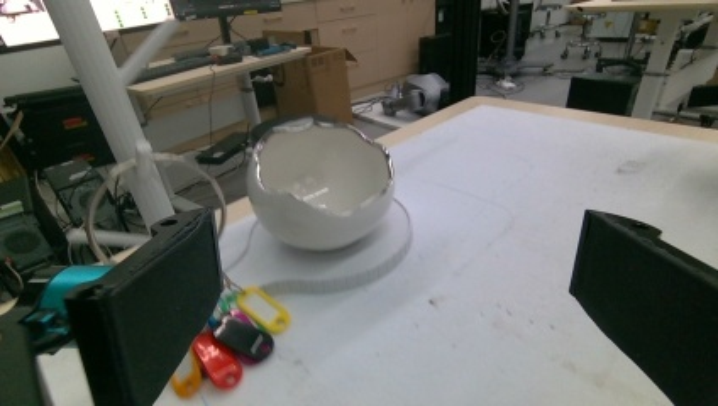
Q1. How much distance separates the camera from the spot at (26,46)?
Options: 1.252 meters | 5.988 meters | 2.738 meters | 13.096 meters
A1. 1.252 meters

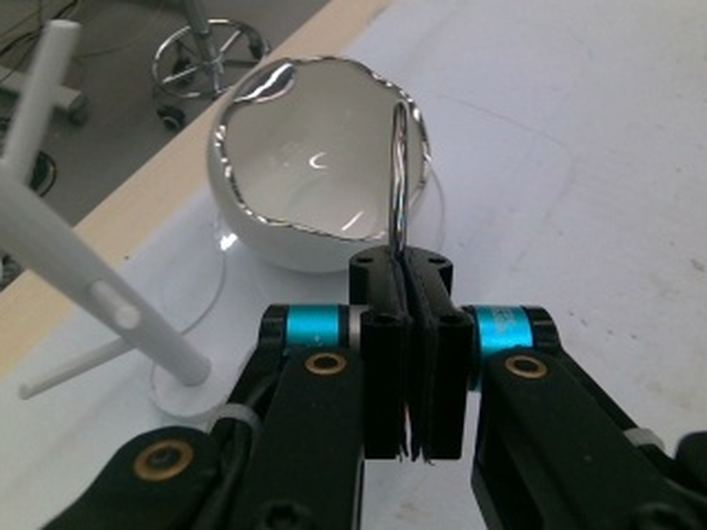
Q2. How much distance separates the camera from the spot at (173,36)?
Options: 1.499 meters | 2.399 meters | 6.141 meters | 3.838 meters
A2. 1.499 meters

